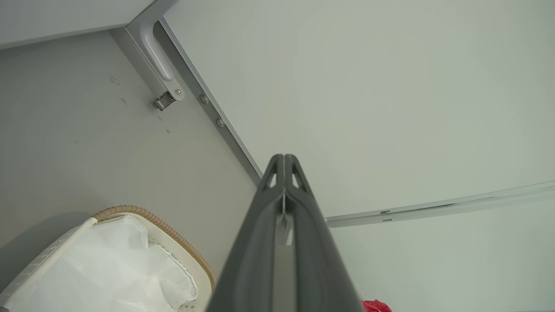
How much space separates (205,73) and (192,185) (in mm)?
345

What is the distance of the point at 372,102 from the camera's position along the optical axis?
59.5 centimetres

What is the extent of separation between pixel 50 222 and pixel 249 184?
2.022 ft

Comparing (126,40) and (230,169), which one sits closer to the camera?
(126,40)

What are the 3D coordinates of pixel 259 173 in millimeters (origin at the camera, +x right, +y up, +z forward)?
(-74, -99, 840)

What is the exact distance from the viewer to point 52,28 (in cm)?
32.1

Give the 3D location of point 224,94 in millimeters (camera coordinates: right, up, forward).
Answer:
(-172, 175, 679)

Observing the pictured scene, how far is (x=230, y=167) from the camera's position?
809 mm

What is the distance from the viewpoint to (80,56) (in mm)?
438

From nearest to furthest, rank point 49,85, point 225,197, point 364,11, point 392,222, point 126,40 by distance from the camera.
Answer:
point 49,85 → point 364,11 → point 126,40 → point 225,197 → point 392,222

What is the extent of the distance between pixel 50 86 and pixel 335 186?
2.701 feet

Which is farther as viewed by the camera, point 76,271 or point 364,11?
point 364,11

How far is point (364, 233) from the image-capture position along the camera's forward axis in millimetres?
941

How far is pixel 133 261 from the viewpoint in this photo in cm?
38.7

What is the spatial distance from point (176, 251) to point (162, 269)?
0.185ft

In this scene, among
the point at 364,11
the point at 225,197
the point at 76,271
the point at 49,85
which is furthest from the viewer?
the point at 225,197

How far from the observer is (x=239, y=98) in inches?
26.68

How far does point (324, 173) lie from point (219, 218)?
1.302 ft

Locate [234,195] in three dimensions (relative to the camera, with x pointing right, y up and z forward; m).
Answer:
(-0.161, -0.173, 0.787)

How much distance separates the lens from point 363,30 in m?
0.497

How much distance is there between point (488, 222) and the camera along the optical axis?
76.7 centimetres

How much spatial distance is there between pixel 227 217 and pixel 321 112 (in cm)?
47.0

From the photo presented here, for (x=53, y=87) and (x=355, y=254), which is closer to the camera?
(x=53, y=87)
